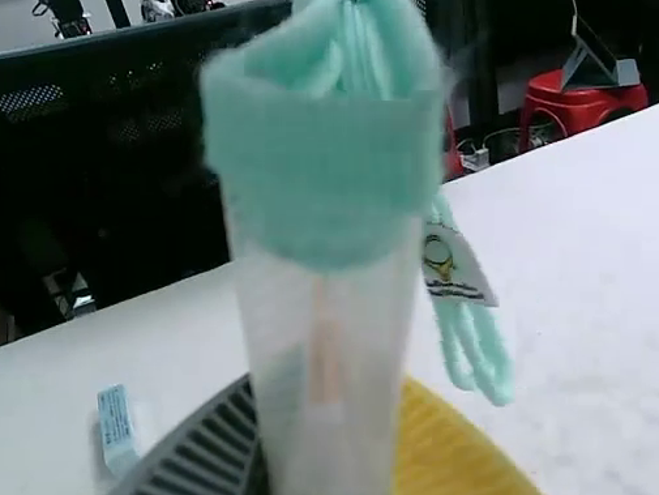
- What's the spatial distance between the spot at pixel 490,149 and the spot at pixel 11,345? Give it in mm.
= 1869
- What's the spatial distance between the spot at pixel 4,319 and the table at 636,272? Give it in mm.
= 1296
- What's the spatial distance between the spot at pixel 508,179 and the spot at pixel 144,176? Give it in mm.
= 336
- What's the spatial distance between the spot at pixel 103,429 and the spot at pixel 199,235? Give it in mm.
= 313
- Of the spot at pixel 199,235 and the table at 636,272, which sits deeper in the scene?
= spot at pixel 199,235
- I want to know how far the spot at pixel 144,176 is from the camera. Give it in mm.
= 565
